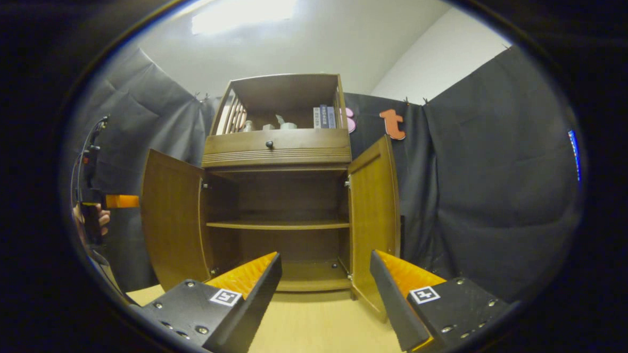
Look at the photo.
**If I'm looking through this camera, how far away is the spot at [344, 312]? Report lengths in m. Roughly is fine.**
About 0.44 m from the camera.

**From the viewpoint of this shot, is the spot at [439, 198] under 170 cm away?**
yes

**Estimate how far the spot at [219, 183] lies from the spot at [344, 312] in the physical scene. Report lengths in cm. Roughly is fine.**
Somewhere around 80 cm.

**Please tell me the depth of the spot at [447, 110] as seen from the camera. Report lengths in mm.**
It's roughly 935 mm from the lens.

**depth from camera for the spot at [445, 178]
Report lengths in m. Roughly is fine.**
About 0.94 m from the camera.

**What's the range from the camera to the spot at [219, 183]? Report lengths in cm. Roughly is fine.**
Around 69 cm.

